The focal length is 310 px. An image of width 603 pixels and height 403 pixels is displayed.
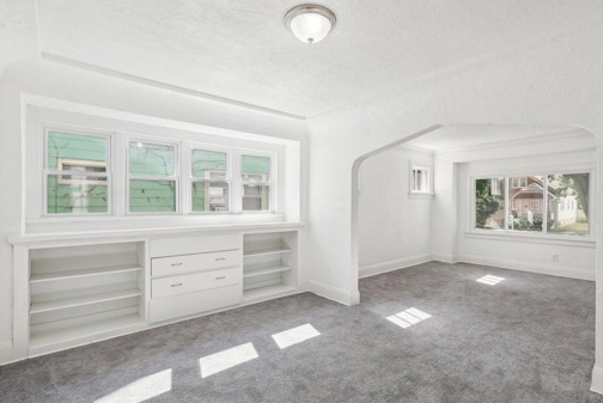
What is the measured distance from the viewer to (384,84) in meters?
3.30

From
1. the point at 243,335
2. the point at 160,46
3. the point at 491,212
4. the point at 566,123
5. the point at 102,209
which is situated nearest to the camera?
the point at 566,123

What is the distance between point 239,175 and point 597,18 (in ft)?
14.0

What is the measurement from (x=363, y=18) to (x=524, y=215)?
6072 mm

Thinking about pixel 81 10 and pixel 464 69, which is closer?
pixel 81 10

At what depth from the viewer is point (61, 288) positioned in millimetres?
3535

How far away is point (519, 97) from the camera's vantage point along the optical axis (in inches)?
97.2

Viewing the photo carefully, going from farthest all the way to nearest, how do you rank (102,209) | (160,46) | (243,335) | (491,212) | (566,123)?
(491,212), (102,209), (243,335), (160,46), (566,123)

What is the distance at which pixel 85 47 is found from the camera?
2.76m

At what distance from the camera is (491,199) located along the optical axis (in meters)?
6.74

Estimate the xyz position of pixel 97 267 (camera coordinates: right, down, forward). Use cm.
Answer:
(-225, 74, 371)

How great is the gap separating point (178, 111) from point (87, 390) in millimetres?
2826

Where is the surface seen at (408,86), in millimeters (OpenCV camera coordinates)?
(1166, -1231, 3284)

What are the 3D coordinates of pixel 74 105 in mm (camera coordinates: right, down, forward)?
(-2253, -959, 3397)

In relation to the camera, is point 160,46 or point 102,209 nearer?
point 160,46

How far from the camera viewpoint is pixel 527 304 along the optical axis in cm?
397

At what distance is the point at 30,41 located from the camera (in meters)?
2.61

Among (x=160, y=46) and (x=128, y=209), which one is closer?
(x=160, y=46)

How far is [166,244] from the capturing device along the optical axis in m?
3.71

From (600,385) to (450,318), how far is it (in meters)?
1.56

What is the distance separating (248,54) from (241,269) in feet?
8.61

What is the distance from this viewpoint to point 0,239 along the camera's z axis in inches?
116

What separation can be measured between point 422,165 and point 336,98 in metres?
4.10
